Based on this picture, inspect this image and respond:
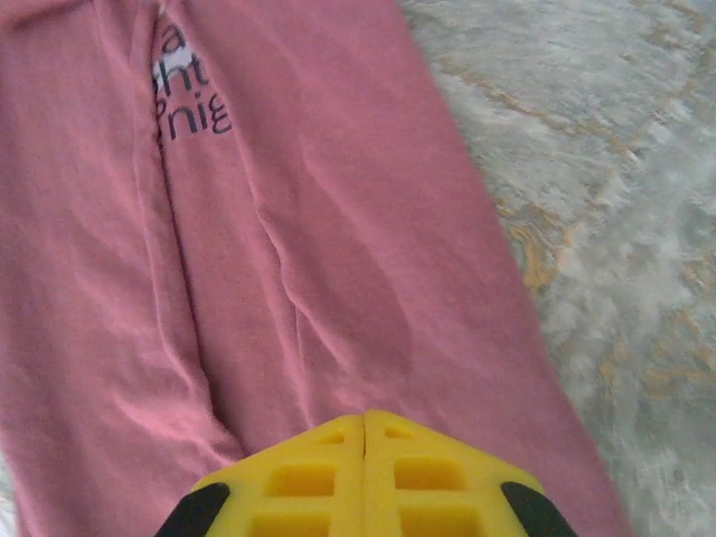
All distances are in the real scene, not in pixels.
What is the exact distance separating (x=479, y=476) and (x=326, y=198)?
0.123 metres

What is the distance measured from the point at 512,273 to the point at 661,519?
84 millimetres

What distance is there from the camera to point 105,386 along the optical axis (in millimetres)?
183

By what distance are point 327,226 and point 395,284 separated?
0.035 m

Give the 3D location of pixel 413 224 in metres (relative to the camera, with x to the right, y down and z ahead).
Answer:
(0.019, -0.016, 0.158)

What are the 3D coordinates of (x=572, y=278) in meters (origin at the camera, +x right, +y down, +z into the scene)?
(0.070, 0.003, 0.143)

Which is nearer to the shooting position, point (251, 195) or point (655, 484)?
point (655, 484)

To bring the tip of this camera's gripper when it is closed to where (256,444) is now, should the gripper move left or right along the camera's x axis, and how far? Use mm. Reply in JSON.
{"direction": "left", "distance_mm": 39}

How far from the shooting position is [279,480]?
2.79 inches

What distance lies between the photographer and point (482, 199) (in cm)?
15.2

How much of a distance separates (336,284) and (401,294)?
0.081 ft

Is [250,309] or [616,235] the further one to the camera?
[250,309]

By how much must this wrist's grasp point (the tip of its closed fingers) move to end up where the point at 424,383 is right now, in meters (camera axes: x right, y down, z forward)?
(0.021, 0.004, 0.056)

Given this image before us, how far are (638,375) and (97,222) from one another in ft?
0.718

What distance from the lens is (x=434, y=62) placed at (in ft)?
0.541

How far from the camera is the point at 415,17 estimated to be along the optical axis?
0.169 meters

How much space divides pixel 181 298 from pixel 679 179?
0.602ft

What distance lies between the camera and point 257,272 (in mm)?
171

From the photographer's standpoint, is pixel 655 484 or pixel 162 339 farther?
pixel 162 339

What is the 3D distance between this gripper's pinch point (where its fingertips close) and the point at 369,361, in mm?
62

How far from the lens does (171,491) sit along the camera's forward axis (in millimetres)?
168

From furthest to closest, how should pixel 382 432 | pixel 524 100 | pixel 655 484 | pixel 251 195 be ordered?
pixel 251 195 > pixel 524 100 > pixel 655 484 > pixel 382 432

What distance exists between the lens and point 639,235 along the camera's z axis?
140mm

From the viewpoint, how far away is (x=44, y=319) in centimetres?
19.5

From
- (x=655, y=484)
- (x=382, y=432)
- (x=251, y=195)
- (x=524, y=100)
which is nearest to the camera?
(x=382, y=432)

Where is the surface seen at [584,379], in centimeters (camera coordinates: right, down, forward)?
(7.2, 3.5, 13.8)

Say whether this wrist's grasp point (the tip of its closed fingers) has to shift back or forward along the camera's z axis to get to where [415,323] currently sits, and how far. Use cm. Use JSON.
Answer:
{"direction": "forward", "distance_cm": 6.0}
